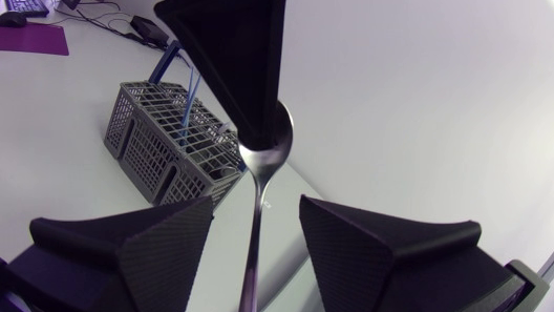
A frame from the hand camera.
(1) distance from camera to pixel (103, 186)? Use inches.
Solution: 11.0 inches
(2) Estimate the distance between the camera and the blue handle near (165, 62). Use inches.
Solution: 13.2 inches
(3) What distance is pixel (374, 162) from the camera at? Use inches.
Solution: 26.9 inches
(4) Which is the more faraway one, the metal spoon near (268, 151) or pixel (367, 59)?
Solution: pixel (367, 59)
